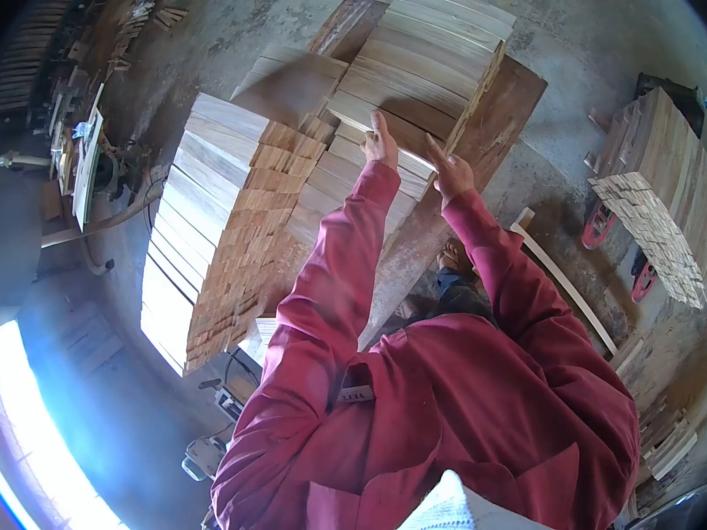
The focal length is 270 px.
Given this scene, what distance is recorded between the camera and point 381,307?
2.494 ft

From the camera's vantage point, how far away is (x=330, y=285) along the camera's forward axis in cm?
35.4

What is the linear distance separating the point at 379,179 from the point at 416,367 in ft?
0.933

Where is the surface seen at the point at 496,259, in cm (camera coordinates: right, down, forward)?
(21.8, -0.8, 37.7)

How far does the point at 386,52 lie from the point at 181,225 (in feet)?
1.883

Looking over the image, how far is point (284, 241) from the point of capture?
2.567 ft

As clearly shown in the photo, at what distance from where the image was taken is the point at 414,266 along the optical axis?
2.339ft

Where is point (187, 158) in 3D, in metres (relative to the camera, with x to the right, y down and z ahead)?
(-0.366, -0.233, 0.485)

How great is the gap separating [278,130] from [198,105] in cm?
22.6

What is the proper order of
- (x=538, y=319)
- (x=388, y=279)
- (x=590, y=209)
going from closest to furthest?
(x=538, y=319), (x=388, y=279), (x=590, y=209)

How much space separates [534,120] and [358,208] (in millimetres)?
1357

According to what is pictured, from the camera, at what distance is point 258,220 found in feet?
1.880

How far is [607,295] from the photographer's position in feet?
3.556

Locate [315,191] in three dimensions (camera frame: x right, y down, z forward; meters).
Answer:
(-0.092, -0.176, 0.638)

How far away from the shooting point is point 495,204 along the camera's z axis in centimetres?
125.9

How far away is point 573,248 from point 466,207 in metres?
1.260

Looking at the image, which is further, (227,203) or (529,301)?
(227,203)

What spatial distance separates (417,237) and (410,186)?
0.535ft

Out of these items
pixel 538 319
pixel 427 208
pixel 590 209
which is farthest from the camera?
pixel 590 209

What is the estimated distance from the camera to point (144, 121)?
211.1cm

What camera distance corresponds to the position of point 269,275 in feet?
2.824

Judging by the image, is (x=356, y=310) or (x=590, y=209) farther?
(x=590, y=209)

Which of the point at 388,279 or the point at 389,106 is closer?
the point at 389,106
